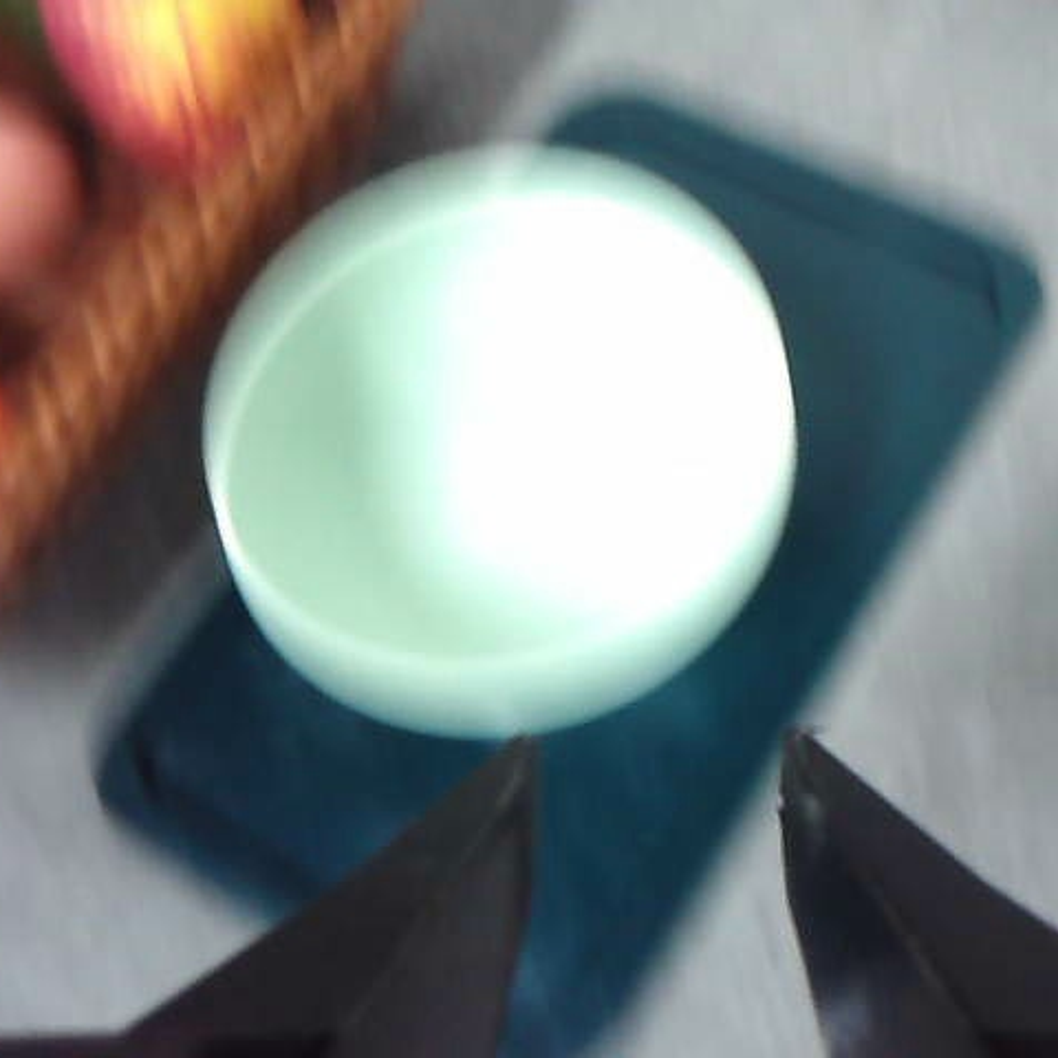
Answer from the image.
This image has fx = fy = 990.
Q1. how far the green bowl at <501, 406> from the egg at <7, 219>
A1. 6.1 in

